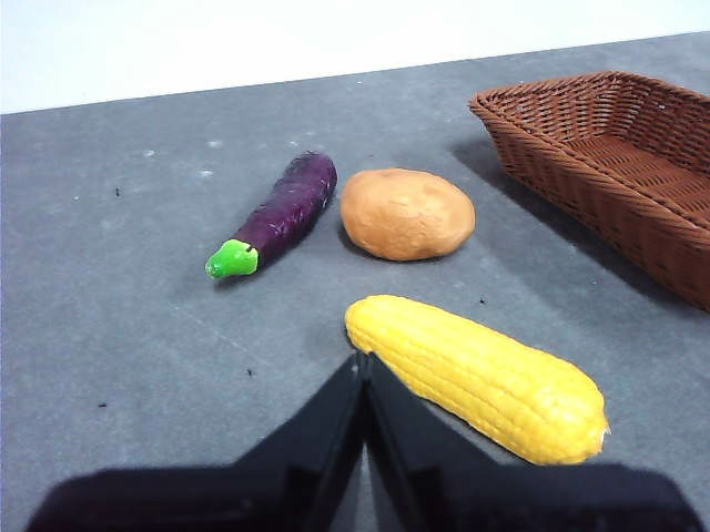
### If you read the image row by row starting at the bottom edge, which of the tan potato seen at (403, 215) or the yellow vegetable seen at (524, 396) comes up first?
The yellow vegetable

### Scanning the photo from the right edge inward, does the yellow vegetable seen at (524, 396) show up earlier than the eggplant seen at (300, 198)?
Yes

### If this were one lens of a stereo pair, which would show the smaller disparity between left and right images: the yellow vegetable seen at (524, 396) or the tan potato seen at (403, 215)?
The tan potato

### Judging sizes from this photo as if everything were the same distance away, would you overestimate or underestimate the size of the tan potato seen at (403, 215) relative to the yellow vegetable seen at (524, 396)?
Underestimate

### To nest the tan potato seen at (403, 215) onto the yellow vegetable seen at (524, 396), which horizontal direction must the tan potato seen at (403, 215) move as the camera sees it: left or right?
Right

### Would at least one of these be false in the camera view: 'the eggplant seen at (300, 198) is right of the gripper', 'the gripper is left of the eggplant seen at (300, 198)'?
Yes

